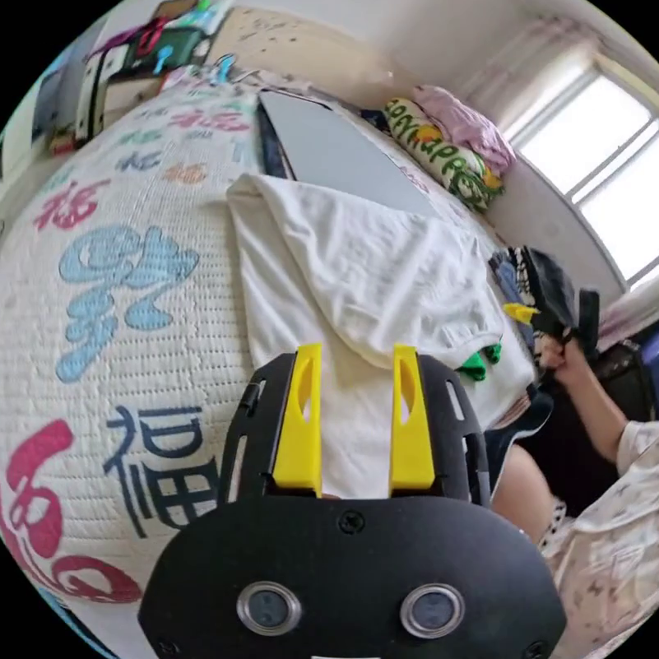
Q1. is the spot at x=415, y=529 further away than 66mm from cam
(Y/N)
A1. N.

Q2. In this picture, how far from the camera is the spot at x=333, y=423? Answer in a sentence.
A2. The spot at x=333, y=423 lies at roughly 198mm from the camera.

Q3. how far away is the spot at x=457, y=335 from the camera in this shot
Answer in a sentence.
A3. The spot at x=457, y=335 sits 308mm from the camera.

